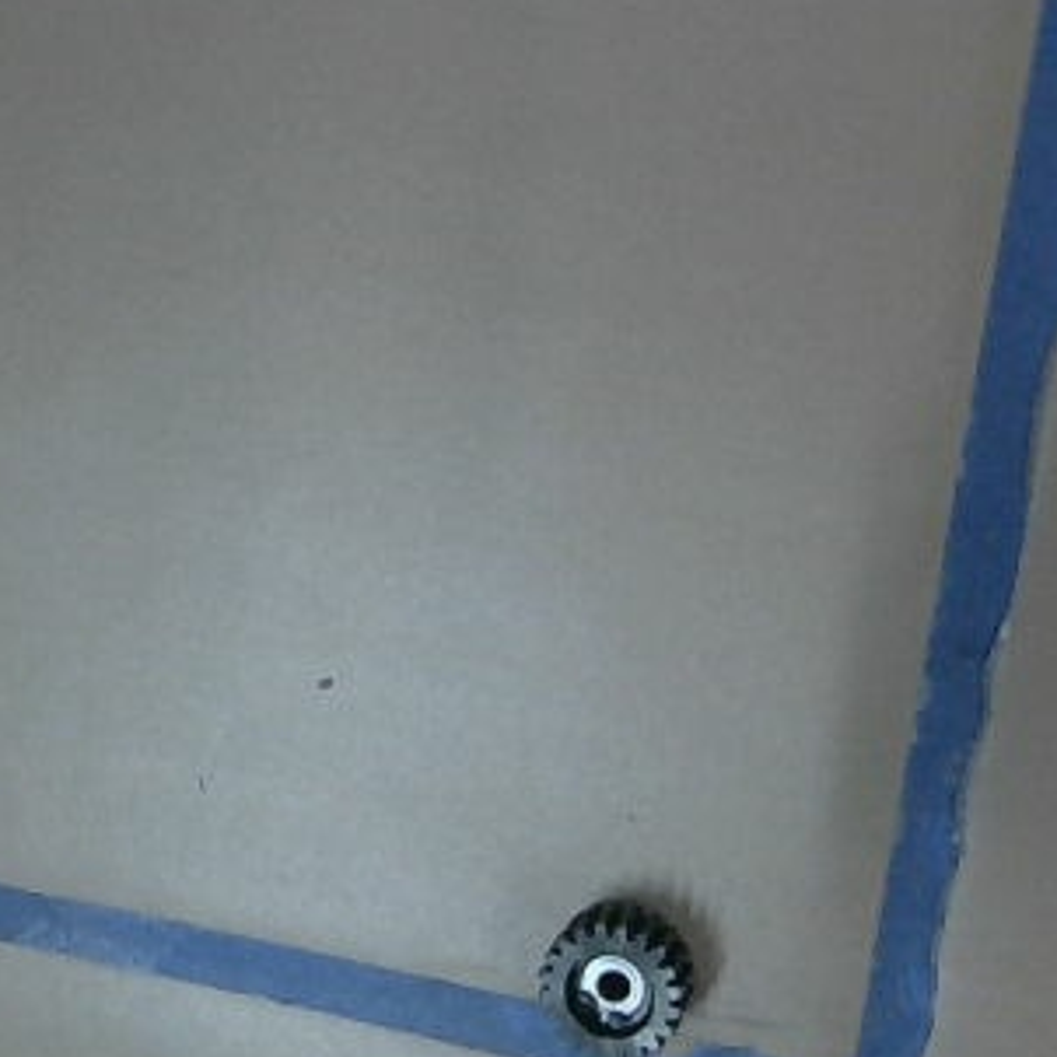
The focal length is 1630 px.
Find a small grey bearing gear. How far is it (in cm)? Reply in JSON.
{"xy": [617, 967], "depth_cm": 23.8}
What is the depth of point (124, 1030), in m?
0.275
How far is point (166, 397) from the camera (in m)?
0.255
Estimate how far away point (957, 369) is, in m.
0.220
